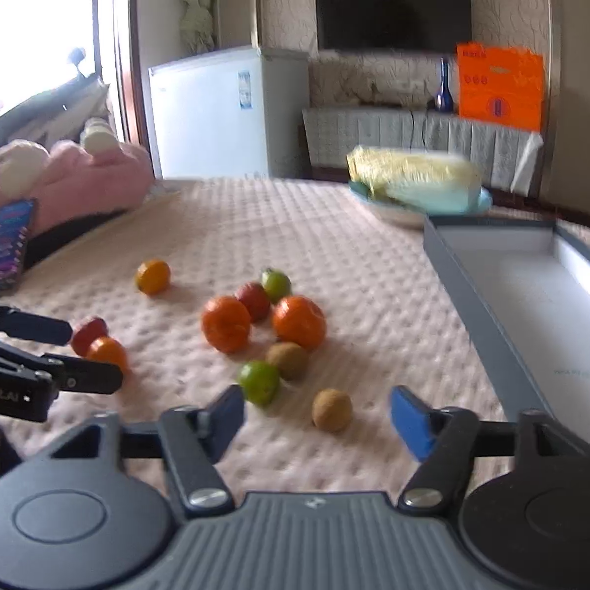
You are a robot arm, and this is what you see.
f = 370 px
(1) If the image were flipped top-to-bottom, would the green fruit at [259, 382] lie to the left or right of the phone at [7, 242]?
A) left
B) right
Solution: B
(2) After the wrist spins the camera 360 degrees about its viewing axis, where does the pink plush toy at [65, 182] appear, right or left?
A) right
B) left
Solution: B
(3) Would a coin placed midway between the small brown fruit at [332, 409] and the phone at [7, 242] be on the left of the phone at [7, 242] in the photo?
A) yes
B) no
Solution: B
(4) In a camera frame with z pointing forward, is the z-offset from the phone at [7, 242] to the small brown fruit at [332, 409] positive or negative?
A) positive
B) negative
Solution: B
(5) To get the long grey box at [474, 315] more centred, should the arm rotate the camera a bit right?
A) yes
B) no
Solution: A
